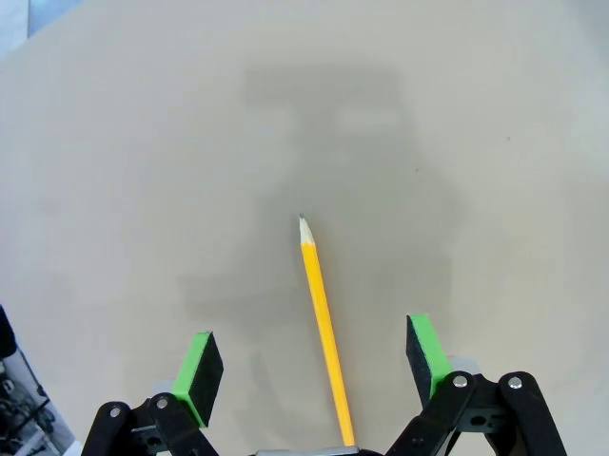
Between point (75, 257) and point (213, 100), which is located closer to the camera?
point (213, 100)

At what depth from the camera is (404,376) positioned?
203mm

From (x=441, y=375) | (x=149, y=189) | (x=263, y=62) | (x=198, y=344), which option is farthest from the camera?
(x=149, y=189)

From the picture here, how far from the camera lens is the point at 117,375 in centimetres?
22.5

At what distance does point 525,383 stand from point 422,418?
3.9cm

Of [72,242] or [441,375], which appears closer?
[441,375]

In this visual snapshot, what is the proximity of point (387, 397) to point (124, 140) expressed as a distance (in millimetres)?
233

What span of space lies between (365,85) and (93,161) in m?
0.168

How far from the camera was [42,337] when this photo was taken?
0.226 meters

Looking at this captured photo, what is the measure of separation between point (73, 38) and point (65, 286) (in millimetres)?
177

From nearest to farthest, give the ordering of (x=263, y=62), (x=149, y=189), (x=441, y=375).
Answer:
(x=441, y=375)
(x=263, y=62)
(x=149, y=189)

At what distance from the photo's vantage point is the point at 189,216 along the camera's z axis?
18.8 centimetres

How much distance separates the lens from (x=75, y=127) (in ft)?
0.590

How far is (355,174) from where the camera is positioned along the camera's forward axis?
17.5 centimetres

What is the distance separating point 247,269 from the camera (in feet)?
0.632

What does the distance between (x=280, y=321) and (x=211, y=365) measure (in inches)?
2.60

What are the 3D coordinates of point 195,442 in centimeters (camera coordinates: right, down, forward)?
(-3.2, 6.0, 8.4)

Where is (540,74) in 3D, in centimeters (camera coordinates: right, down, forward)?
(13.4, -9.3, 15.1)

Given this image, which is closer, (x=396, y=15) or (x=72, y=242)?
(x=396, y=15)

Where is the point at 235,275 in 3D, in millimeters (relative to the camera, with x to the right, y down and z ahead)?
(-41, 23, 194)

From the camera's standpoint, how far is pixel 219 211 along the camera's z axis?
7.31 inches

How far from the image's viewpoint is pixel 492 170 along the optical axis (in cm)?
16.8

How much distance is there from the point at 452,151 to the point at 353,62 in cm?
7.0
